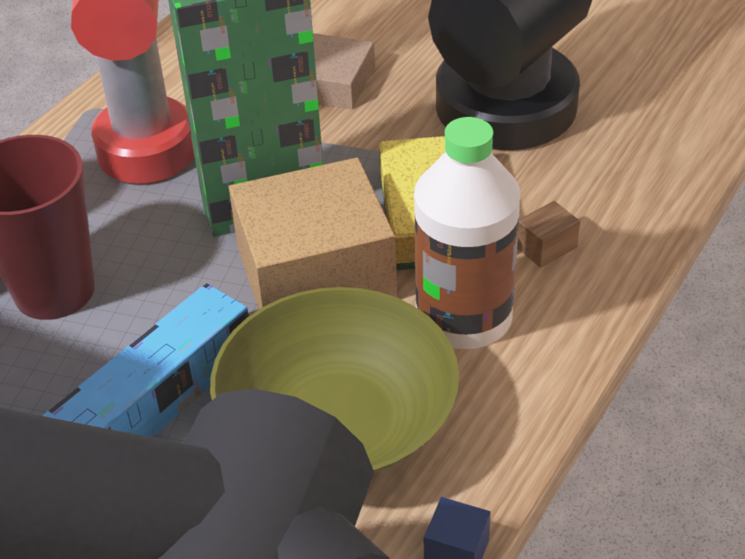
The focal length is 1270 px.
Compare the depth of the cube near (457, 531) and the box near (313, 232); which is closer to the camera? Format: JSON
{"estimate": "cube"}
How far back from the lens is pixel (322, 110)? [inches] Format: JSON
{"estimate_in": 42.7}
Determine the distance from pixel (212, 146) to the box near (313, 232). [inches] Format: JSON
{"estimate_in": 4.1}
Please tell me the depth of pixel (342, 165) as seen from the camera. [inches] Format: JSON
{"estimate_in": 36.6}
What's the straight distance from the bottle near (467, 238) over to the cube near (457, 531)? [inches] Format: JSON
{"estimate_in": 7.4}
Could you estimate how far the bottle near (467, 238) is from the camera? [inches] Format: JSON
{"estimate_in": 31.9}
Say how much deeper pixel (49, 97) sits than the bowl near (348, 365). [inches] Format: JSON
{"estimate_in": 62.5}
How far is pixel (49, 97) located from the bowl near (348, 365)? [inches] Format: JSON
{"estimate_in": 68.8}
